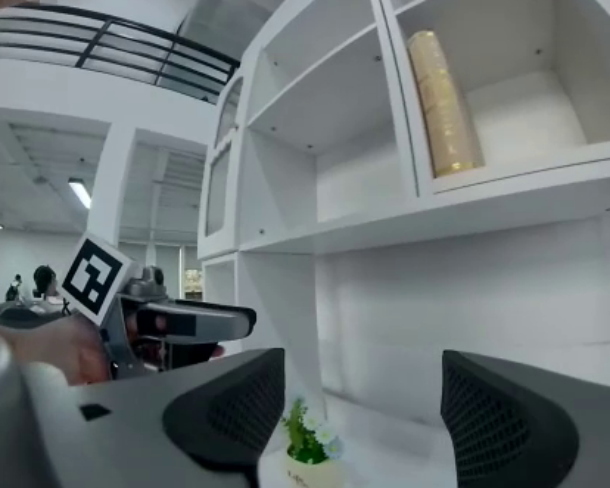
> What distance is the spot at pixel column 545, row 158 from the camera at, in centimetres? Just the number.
10.7
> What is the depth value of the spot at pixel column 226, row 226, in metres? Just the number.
0.547
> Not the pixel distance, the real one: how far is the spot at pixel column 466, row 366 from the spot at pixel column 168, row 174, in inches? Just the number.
142.0
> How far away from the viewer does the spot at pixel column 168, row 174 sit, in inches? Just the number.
115.0
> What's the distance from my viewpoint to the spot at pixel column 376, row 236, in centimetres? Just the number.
36.3
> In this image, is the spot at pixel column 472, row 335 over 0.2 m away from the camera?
Yes.
